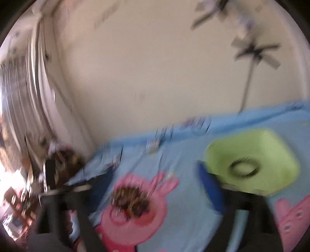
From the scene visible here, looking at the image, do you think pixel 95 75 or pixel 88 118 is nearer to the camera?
pixel 95 75

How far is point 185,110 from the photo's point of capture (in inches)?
17.83

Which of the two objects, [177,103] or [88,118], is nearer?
[177,103]

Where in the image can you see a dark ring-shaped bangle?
(244,168)

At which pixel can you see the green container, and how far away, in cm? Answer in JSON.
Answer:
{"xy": [252, 147], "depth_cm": 21.5}

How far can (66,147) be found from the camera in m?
0.71

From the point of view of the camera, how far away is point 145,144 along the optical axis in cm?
52.1

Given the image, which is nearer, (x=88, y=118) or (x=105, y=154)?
(x=105, y=154)

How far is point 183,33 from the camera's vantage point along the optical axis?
0.31 m

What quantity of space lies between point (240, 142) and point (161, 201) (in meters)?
0.22

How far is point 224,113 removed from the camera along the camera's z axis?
38.6cm

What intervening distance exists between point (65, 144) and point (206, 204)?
988mm

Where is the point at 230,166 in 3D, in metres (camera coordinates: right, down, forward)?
(0.163, 0.075, 0.217)

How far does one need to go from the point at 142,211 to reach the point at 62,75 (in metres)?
1.00

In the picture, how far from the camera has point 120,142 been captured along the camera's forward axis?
660 mm

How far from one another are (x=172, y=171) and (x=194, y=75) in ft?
1.07

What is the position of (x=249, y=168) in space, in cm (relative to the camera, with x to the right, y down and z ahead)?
(19.1, 7.4, 18.1)

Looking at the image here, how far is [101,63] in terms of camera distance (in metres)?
0.49

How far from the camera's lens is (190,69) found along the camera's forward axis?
37.0cm
